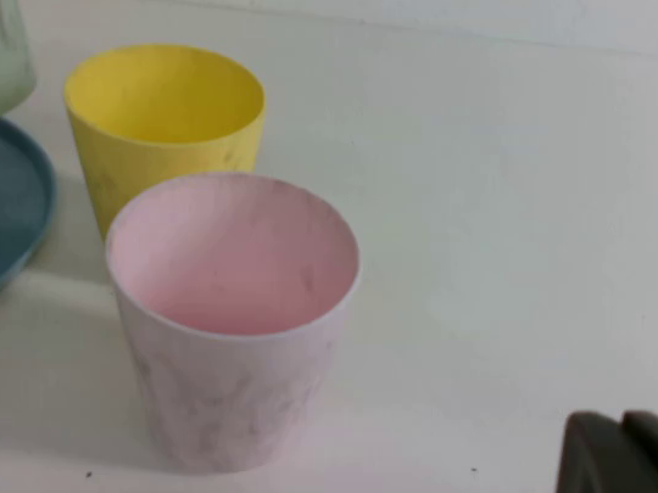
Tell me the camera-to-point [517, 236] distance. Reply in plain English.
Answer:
The camera sees point [517, 236] at a depth of 37.4 cm.
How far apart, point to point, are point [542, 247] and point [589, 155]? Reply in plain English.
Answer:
A straight line from point [542, 247] to point [589, 155] would be 10.4 cm long.
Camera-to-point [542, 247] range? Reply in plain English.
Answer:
Looking through the camera, point [542, 247] is about 37.1 cm away.
